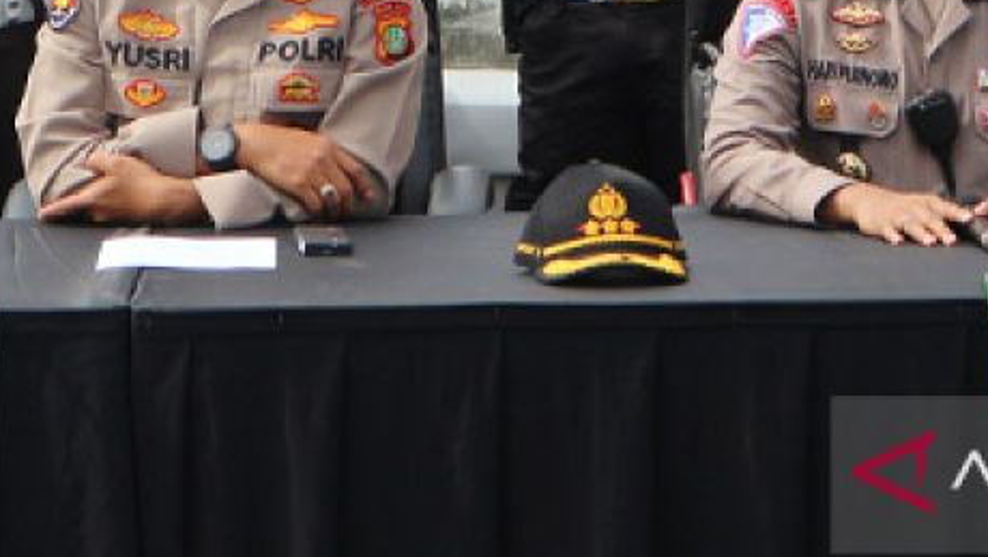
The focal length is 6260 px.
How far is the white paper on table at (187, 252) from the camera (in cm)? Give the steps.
Edges: (98, 252), (277, 252)
Actual span: about 26.0 cm
Span in pixels = 277 - 98 = 179 px
Depth = focal length * actual span / span in pixels = 6260 * 26.0 / 179 = 909.3 cm
